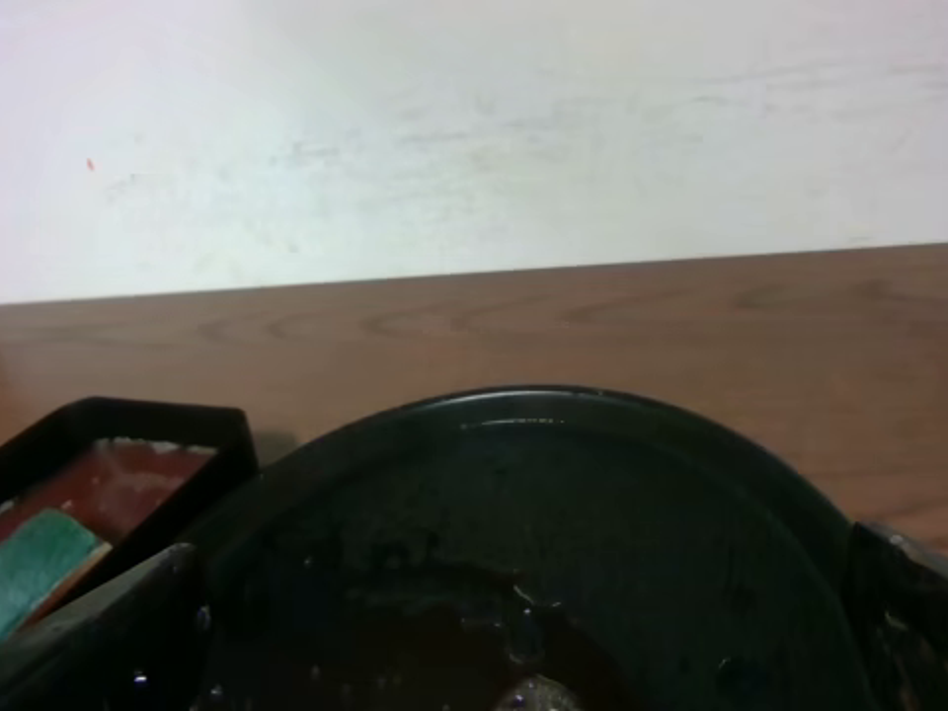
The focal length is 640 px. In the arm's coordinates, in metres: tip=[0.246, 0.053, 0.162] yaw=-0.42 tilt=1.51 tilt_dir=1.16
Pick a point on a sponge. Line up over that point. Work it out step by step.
Sponge: at (32, 565)
Where the gripper would land: below the picture
Gap right in the picture ≈ -0.289 m
Gap up in the picture ≈ 0.181 m
Picture right, in the arm's axes = (cos(yaw), sin(yaw)) = (cos(-0.42), sin(-0.42)) = (0.913, -0.408)
Picture up, in the arm's axes = (-sin(yaw), cos(yaw)) = (0.408, 0.913)
Move = gap right × picture right + gap up × picture up = -0.289 × (0.913, -0.408) + 0.181 × (0.408, 0.913) = (-0.190, 0.283) m
New position = tip + move = (0.246, 0.053) + (-0.190, 0.283) = (0.056, 0.336) m
Distance to move = √((-0.190)² + 0.283²) = 0.341 m
Already lined up (within 0.02 m)? 0.341 ≥ 0.02, so no
